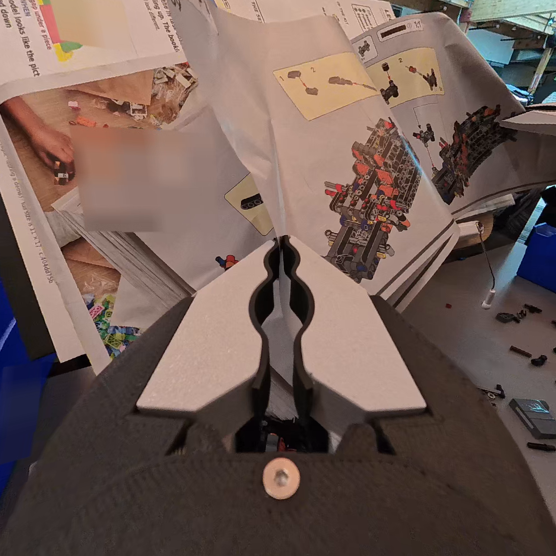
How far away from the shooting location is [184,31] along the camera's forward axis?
0.412 feet

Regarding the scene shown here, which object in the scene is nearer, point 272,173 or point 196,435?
point 196,435

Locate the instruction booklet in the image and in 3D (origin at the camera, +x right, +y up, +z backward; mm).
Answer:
[348, 152], at (46, 82, -190)

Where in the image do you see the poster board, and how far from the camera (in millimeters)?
[42, 40], 205 millimeters

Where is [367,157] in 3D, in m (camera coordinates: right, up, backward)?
(0.060, 0.081, -0.196)

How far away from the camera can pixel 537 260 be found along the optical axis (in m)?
0.550

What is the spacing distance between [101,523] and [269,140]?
0.150 m

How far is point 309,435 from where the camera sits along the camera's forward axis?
0.259 metres

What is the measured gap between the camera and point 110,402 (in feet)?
0.218

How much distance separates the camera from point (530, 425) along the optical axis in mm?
311

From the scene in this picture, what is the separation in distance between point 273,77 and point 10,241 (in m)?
0.185

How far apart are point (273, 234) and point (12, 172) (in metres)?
0.165

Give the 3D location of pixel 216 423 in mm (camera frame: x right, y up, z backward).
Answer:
(-14, -32, -68)

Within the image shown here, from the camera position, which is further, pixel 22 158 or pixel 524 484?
pixel 22 158

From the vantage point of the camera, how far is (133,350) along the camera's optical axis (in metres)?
0.078

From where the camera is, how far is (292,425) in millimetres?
259

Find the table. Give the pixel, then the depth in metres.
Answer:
(467, 346), 0.411 metres

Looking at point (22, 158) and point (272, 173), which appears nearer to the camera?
point (272, 173)

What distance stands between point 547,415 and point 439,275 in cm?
29.3

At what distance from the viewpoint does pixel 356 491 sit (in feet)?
0.159
